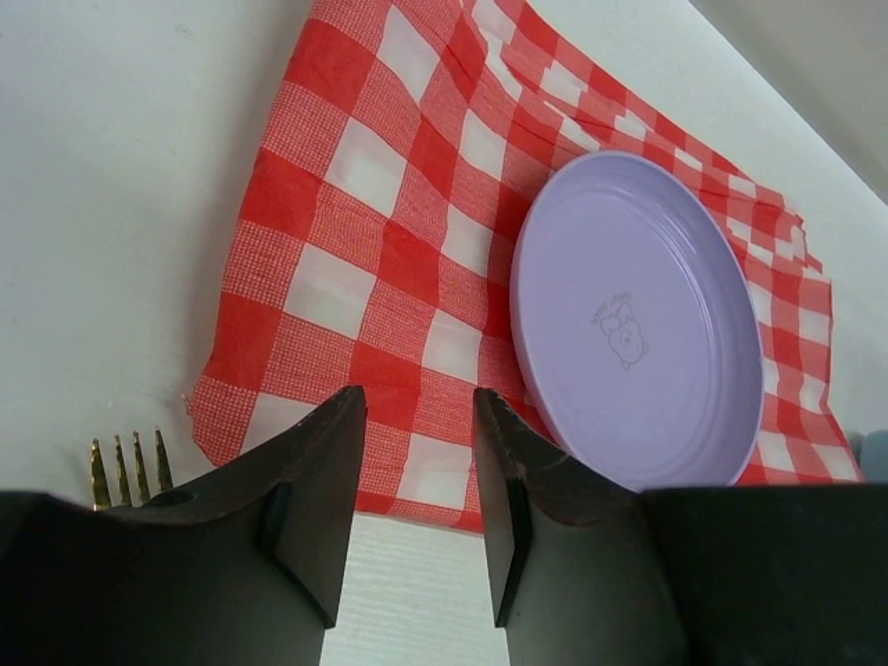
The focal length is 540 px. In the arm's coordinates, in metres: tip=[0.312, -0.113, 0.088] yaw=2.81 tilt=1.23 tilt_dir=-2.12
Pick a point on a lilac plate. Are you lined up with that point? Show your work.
Lilac plate: at (636, 326)
Going straight down, the gripper lands at: (329, 429)
Error right in the image ≈ 0.179 m
Error up in the image ≈ 0.069 m
Image right, in the arm's axes = (cos(yaw), sin(yaw)) = (cos(2.81), sin(2.81)) = (-0.946, 0.326)
Image up, in the arm's axes = (-sin(yaw), cos(yaw)) = (-0.326, -0.946)
Move = error right · image right + error up · image up = 0.179 · (-0.946, 0.326) + 0.069 · (-0.326, -0.946) = (-0.192, -0.007) m
Goal = tip + move = (0.312, -0.113) + (-0.192, -0.007) = (0.120, -0.120) m
Length of the move = √((-0.192)² + (-0.007)²) = 0.192 m
Lined up (within 0.02 m)? 0.192 ≥ 0.02, so no
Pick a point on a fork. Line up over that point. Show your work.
Fork: at (164, 477)
Going straight down, the gripper lands at: (329, 429)
Error right in the image ≈ -0.057 m
Error up in the image ≈ -0.020 m
Image right, in the arm's axes = (cos(yaw), sin(yaw)) = (cos(2.81), sin(2.81)) = (-0.946, 0.326)
Image up, in the arm's axes = (-sin(yaw), cos(yaw)) = (-0.326, -0.946)
Move = error right · image right + error up · image up = -0.057 · (-0.946, 0.326) + (-0.020) · (-0.326, -0.946) = (0.060, 0.000) m
Goal = tip + move = (0.312, -0.113) + (0.060, 0.000) = (0.372, -0.113) m
Length of the move = √(0.060² + 0.000²) = 0.060 m
Already lined up (within 0.02 m)? 0.060 ≥ 0.02, so no
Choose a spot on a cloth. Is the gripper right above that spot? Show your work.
Cloth: at (423, 118)
Going straight down, the gripper lands at: (329, 429)
Error right in the image ≈ 0.024 m
Error up in the image ≈ 0.133 m
Image right, in the arm's axes = (cos(yaw), sin(yaw)) = (cos(2.81), sin(2.81)) = (-0.946, 0.326)
Image up, in the arm's axes = (-sin(yaw), cos(yaw)) = (-0.326, -0.946)
Move = error right · image right + error up · image up = 0.024 · (-0.946, 0.326) + 0.133 · (-0.326, -0.946) = (-0.066, -0.118) m
Goal = tip + move = (0.312, -0.113) + (-0.066, -0.118) = (0.246, -0.231) m
Length of the move = √((-0.066)² + (-0.118)²) = 0.135 m
Lined up (within 0.02 m)? 0.135 ≥ 0.02, so no
